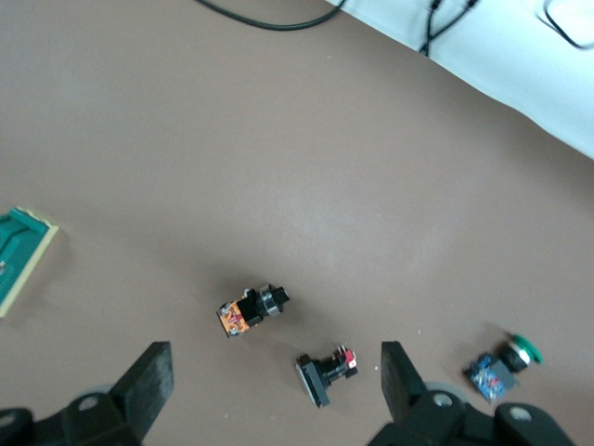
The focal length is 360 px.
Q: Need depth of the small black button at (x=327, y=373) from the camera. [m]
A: About 0.396 m
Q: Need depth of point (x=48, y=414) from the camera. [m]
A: About 0.406 m
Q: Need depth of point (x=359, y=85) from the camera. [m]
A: About 0.437 m
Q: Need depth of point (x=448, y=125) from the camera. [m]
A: About 0.437 m
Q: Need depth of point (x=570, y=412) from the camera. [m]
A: About 0.422 m
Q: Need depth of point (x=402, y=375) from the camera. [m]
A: About 0.118 m
